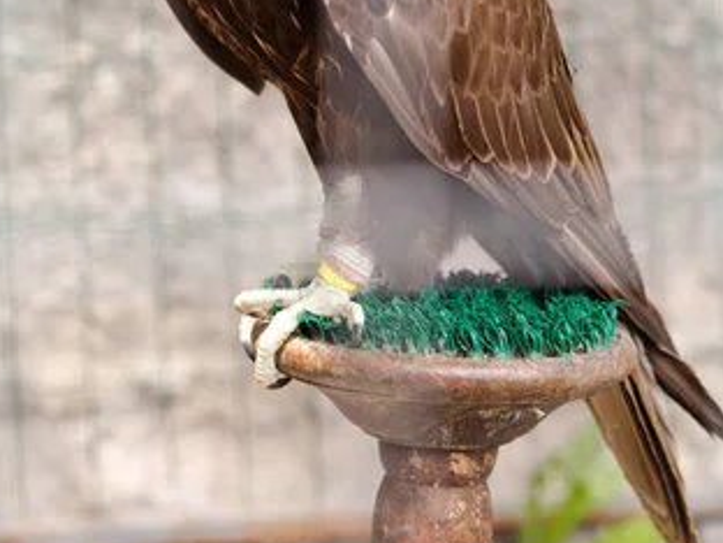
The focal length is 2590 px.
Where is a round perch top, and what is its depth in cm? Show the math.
Position in the image: (464, 365)
Opposite edges: (288, 374), (631, 346)
Size in pixels = √((631 − 288)² + (374 − 346)²) = 344 px
Real size ≈ 15.4 cm
Distance = focal length × real size / size in pixels = 2590 × 15.4 / 344 = 115.9 cm
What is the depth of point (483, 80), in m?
1.18
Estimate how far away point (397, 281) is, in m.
1.22
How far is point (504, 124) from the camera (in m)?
1.18
